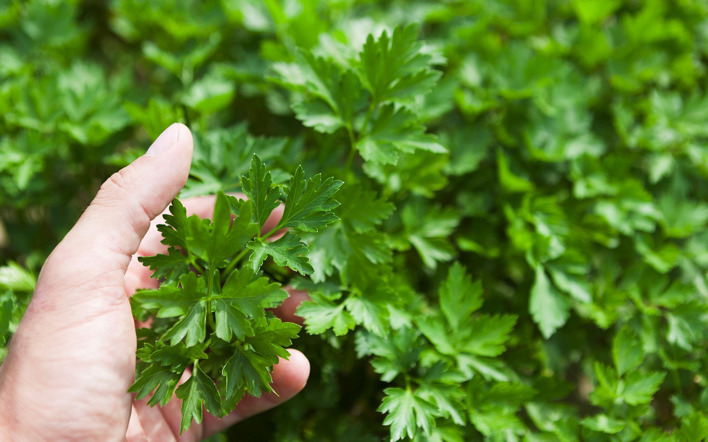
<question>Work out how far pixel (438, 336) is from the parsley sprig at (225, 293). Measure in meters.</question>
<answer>0.093 metres</answer>
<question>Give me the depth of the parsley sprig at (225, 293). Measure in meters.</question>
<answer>0.202 metres</answer>
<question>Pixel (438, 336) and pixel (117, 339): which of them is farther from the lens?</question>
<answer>Pixel (438, 336)</answer>
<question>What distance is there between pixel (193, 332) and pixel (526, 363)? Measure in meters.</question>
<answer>0.156 metres</answer>
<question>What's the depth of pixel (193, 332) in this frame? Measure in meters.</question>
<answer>0.201 metres</answer>
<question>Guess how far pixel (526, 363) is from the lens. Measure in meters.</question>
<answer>0.272 metres</answer>
